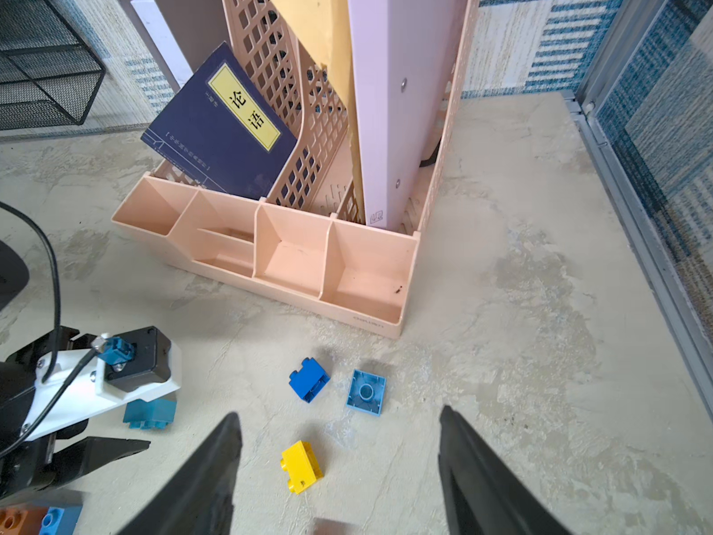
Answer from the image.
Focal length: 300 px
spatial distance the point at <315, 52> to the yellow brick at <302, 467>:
0.283 m.
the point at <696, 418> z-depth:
0.278 m.
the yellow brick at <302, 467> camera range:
0.250 m.
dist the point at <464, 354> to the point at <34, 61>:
0.784 m.
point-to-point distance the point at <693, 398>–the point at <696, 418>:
0.016 m.
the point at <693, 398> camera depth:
0.286 m.
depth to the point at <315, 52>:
0.173 m.
